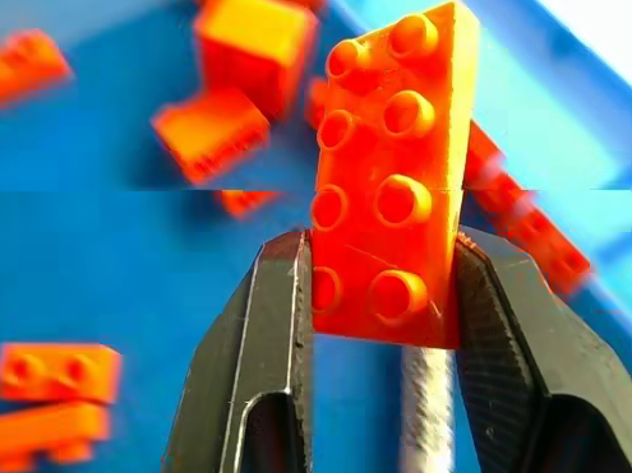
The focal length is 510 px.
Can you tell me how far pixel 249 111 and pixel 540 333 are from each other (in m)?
0.120

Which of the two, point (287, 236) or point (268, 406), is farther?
point (287, 236)

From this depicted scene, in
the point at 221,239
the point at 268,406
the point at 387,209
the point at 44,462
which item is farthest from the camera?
the point at 221,239

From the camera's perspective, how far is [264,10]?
15.6 centimetres

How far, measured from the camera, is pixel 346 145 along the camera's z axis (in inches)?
3.73

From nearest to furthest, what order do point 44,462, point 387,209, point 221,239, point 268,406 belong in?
point 268,406 → point 387,209 → point 44,462 → point 221,239

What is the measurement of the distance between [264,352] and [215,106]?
115 mm

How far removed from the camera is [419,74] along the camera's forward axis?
9.0 centimetres

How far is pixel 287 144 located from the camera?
17.3 centimetres

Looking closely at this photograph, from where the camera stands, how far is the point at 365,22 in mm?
190

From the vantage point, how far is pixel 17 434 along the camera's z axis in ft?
0.400

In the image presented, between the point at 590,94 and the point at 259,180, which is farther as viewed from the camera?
the point at 259,180

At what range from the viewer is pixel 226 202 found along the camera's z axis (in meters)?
0.163

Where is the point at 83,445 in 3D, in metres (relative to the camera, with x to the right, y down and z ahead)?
(-0.060, 0.055, 0.131)

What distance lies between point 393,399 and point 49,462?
9.5 centimetres

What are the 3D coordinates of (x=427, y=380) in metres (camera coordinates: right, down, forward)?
(0.031, 0.041, 0.147)

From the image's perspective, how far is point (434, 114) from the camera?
0.087m

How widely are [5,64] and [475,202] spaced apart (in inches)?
6.35

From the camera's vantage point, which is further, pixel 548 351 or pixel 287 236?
pixel 287 236

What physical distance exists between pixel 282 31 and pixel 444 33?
0.079 m

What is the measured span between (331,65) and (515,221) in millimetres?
91

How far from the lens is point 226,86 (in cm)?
16.5

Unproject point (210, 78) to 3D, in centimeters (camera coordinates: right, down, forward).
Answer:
(-3.5, -5.3, 16.4)
